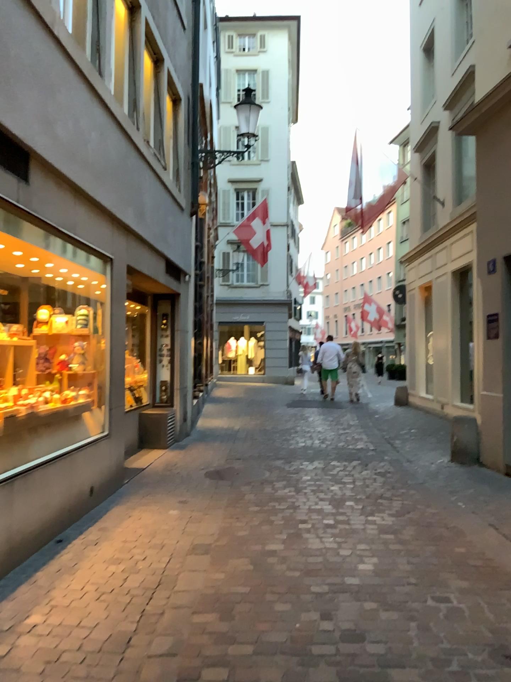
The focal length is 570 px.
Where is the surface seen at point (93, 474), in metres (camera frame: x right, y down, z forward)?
(-1.40, 1.22, 4.96)

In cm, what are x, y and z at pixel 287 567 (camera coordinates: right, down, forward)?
(20, 143, 350)

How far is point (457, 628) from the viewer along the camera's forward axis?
108 inches

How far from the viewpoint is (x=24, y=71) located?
134 inches

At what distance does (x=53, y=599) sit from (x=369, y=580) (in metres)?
1.76

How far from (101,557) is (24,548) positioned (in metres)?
0.48

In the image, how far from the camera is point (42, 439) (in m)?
4.03

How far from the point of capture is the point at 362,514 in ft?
15.1

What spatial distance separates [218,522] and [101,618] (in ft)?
5.38

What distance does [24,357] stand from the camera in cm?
443

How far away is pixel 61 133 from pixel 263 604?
3.29m

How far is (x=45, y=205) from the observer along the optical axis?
149 inches

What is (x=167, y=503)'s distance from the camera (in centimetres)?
493

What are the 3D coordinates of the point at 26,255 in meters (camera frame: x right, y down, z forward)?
(-1.74, -0.60, 4.37)

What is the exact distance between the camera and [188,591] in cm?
317

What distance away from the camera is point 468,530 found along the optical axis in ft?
14.1
